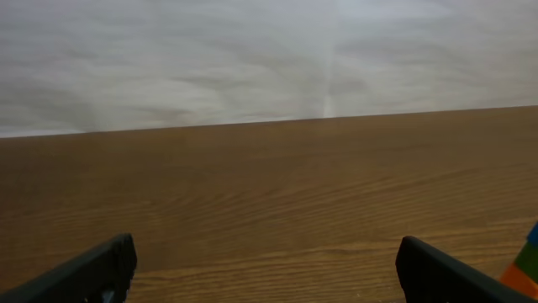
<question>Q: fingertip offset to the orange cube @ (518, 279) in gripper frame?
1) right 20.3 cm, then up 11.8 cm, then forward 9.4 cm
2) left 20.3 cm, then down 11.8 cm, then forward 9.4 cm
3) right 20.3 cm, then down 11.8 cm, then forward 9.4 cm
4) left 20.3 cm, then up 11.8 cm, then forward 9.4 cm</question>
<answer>3) right 20.3 cm, then down 11.8 cm, then forward 9.4 cm</answer>
